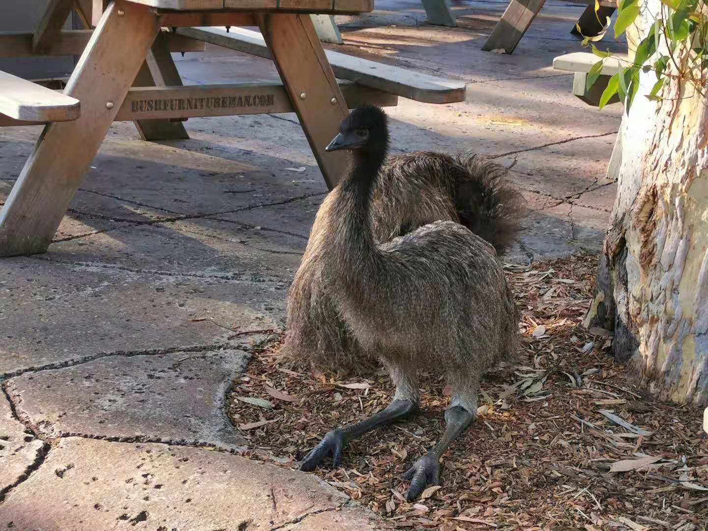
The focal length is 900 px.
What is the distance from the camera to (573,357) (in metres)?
3.09

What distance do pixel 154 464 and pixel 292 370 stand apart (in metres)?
0.74

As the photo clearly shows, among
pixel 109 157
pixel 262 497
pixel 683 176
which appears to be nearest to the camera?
pixel 262 497

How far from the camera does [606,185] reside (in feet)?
16.7

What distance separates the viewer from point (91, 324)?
311cm

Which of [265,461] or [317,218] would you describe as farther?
[317,218]

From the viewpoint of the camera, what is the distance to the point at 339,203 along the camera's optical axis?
2.47m

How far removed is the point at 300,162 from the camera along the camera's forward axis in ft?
17.6

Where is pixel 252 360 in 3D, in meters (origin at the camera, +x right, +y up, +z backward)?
(-0.34, -0.31, -3.00)

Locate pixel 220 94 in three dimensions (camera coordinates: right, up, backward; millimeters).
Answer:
(-594, 760, -4020)

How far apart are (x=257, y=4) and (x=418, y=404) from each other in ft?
5.51

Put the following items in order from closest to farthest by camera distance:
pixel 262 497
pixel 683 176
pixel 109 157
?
pixel 262 497 < pixel 683 176 < pixel 109 157

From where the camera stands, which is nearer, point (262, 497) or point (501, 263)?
point (262, 497)

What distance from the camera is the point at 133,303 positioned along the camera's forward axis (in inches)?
131

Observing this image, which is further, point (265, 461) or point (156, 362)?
point (156, 362)

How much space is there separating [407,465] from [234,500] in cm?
53

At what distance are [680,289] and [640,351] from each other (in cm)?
27

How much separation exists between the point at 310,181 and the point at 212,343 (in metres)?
2.12

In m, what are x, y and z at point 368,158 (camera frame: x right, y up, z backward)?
(0.04, 0.30, -2.50)

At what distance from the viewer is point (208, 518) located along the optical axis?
6.98 ft

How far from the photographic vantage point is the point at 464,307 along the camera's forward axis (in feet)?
8.86

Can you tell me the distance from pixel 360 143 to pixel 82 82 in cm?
158

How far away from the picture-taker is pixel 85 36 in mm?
5035
